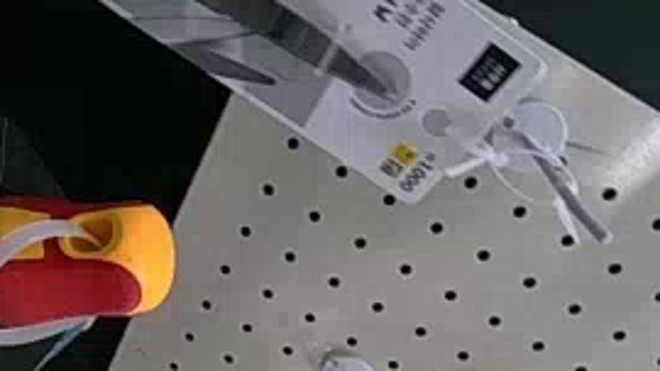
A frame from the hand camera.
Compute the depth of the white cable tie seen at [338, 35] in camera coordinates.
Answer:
17.5 centimeters.
